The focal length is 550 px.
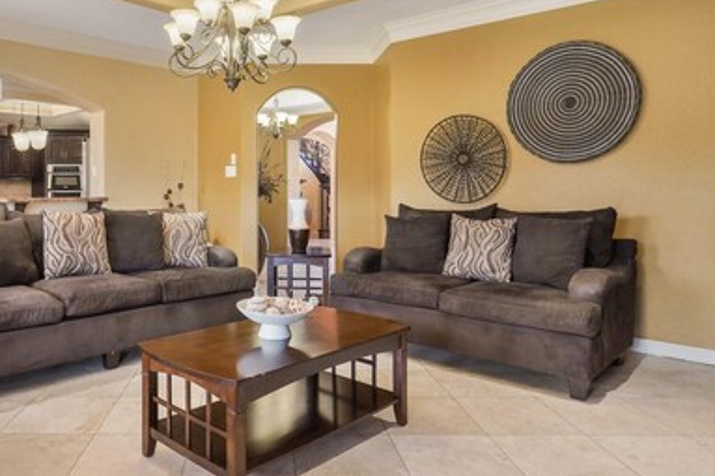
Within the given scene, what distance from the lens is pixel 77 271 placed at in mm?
3502

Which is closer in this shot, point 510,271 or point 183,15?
point 183,15

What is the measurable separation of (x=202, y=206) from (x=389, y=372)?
359 centimetres

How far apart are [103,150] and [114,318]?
2.84 m

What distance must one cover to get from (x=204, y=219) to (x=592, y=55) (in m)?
3.19

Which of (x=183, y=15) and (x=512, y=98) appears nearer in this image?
(x=183, y=15)

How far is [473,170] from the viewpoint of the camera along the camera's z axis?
191 inches

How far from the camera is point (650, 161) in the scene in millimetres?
4183

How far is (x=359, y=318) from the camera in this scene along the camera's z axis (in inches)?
119

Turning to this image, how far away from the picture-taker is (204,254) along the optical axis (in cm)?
420

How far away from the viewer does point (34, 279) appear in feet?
10.9

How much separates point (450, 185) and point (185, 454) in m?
3.46

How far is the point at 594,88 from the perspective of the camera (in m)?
4.28

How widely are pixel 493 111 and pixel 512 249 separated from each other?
1333mm

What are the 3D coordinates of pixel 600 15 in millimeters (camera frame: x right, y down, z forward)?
(1743, -1646, 4245)

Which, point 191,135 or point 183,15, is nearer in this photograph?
point 183,15

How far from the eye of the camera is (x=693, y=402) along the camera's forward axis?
3.40 metres

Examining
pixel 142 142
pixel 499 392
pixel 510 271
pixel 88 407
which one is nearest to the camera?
pixel 88 407

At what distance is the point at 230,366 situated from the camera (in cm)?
212

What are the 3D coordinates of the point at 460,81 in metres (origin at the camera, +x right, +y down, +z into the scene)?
(0.86, -1.37, 4.86)

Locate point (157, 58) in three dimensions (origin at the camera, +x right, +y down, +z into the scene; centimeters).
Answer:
(-225, -202, 573)

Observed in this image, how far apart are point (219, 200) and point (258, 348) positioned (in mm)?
3981

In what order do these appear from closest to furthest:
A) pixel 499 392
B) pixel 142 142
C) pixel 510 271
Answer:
1. pixel 499 392
2. pixel 510 271
3. pixel 142 142
